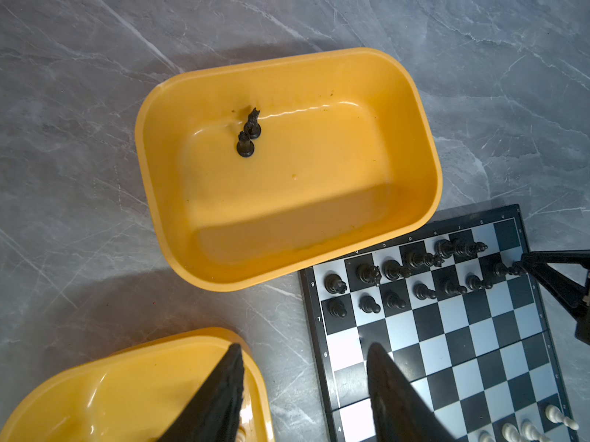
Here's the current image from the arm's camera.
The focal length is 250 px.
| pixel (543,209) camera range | 31 centimeters. |
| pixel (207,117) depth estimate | 25 centimeters. |
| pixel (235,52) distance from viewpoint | 28 centimeters. |
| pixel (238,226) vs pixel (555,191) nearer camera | Pixel (238,226). |
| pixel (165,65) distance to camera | 26 centimeters. |
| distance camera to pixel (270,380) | 25 centimeters. |
